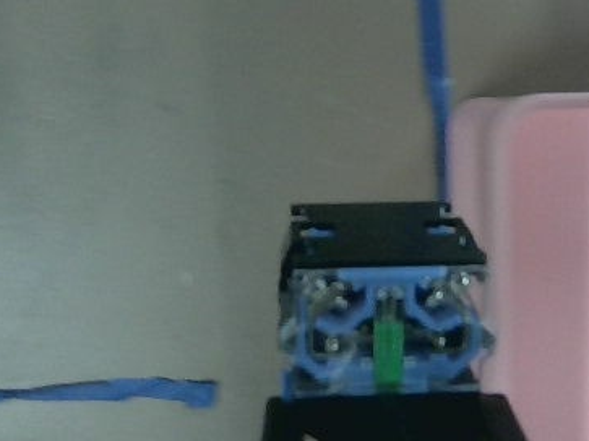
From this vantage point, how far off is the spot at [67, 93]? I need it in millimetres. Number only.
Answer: 297
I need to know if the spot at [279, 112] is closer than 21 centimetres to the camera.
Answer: nope
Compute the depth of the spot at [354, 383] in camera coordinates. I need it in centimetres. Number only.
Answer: 13.6
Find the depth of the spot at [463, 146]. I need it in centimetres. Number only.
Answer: 29.7
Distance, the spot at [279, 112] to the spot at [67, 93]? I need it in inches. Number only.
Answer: 3.3
